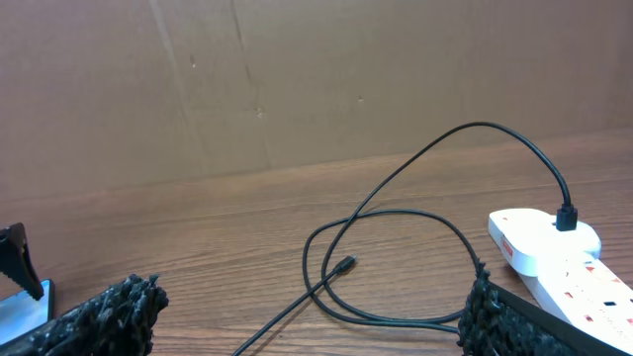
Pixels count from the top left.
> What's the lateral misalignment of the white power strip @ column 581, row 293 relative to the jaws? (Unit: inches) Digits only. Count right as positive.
+8.4
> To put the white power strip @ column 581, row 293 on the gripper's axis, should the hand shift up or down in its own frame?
down
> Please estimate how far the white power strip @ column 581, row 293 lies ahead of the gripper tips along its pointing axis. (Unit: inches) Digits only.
4.8
